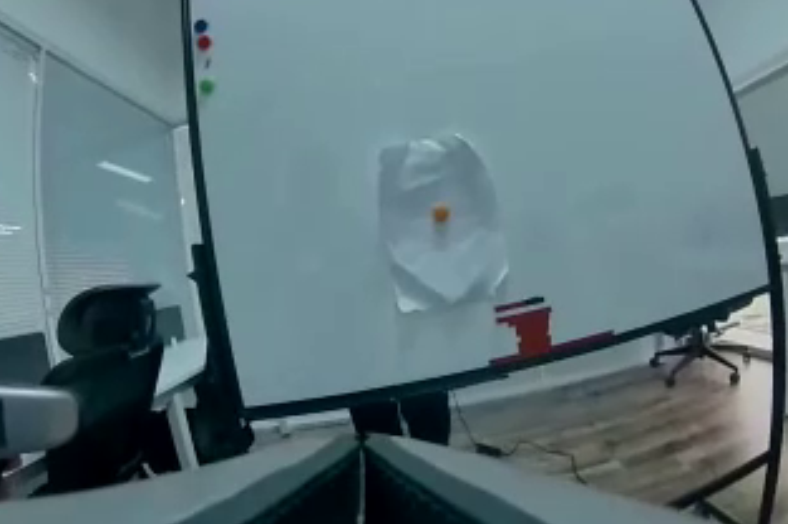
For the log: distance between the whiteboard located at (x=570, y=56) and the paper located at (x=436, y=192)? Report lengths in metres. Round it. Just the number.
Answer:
0.40
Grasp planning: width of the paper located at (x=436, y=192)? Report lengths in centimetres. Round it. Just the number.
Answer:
21
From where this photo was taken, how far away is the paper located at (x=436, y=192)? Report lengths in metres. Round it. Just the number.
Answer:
0.65
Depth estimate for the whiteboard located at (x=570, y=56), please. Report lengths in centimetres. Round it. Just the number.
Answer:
66
